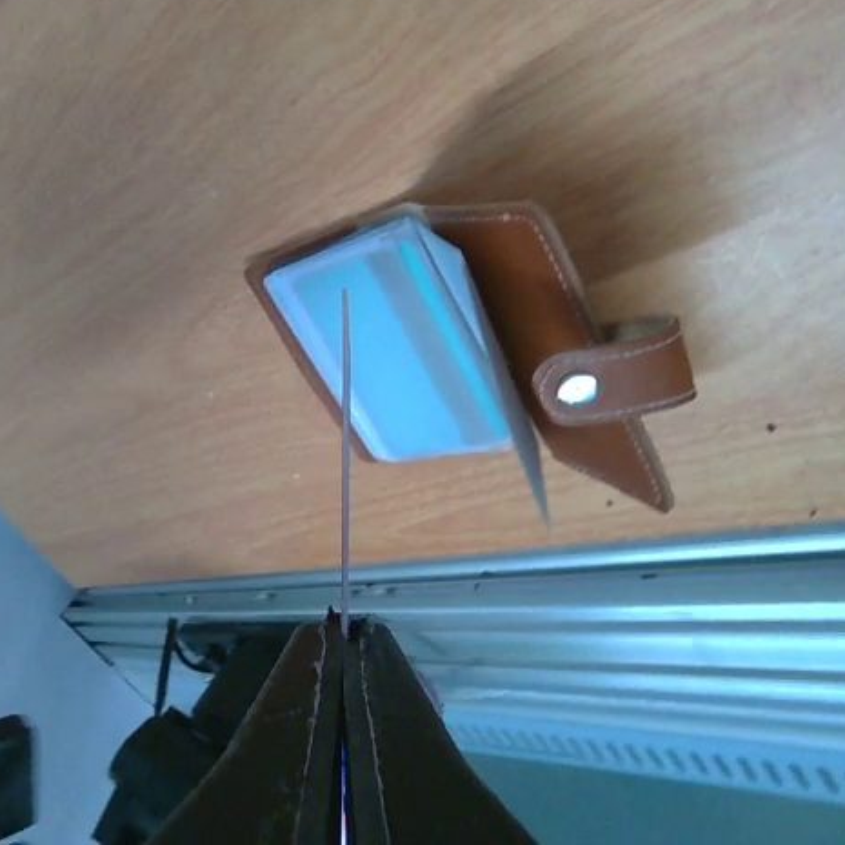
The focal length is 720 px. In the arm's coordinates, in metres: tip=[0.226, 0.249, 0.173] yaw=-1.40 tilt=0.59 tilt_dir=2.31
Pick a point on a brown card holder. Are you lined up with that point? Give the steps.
Brown card holder: at (636, 362)
Where the gripper would land: (632, 174)
Offset right in the picture ~ 0.019 m
Offset up in the picture ~ -0.019 m
Picture right, in the arm's axes = (cos(yaw), sin(yaw)) = (cos(-1.40), sin(-1.40)) = (0.170, -0.985)
Picture up, in the arm's axes = (-sin(yaw), cos(yaw)) = (0.985, 0.170)
Move = offset right * picture right + offset up * picture up = 0.019 * (0.170, -0.985) + (-0.019) * (0.985, 0.170) = (-0.015, -0.022) m
Target = tip + move = (0.226, 0.249) + (-0.015, -0.022) = (0.211, 0.227) m
Distance to move = sqrt((-0.015)**2 + (-0.022)**2) = 0.027 m
Lined up (within 0.02 m)? 0.027 >= 0.02, so no
